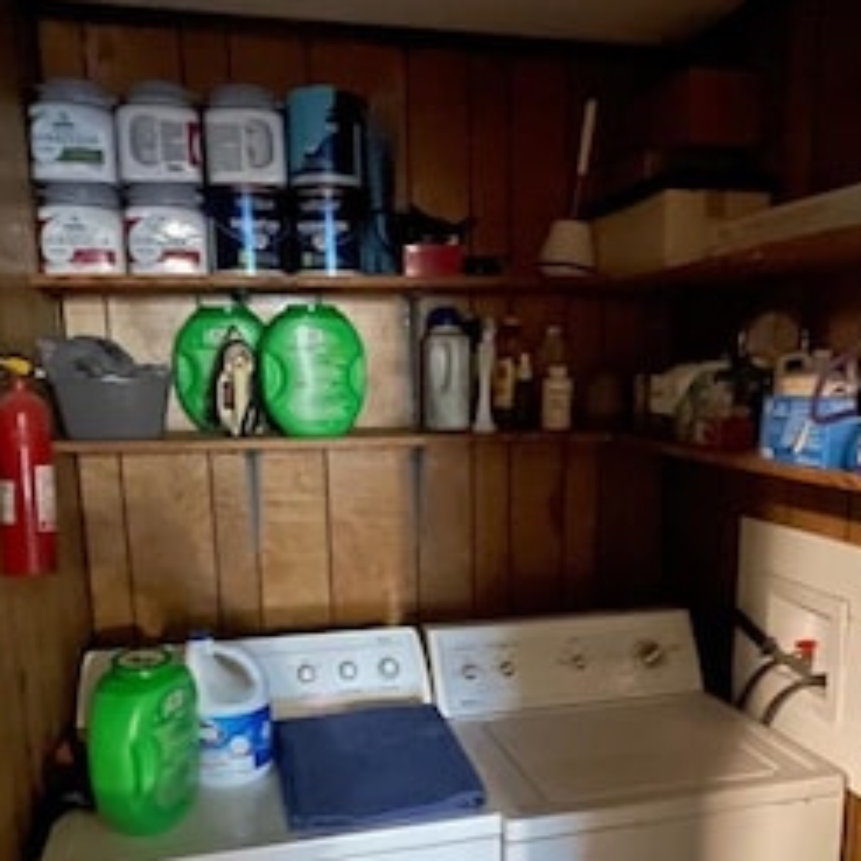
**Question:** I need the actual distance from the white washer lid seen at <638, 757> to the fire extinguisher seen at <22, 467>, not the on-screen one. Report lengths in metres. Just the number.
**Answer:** 1.13

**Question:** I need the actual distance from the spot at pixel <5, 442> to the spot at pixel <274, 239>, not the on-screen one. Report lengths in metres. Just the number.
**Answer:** 0.68

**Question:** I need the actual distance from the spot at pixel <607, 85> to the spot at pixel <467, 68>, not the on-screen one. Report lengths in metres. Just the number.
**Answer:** 0.31

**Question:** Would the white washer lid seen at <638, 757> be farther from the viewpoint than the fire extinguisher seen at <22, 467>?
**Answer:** yes

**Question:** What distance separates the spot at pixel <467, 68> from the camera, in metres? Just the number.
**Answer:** 2.16

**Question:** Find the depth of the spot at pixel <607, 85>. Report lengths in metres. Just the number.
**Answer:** 2.25

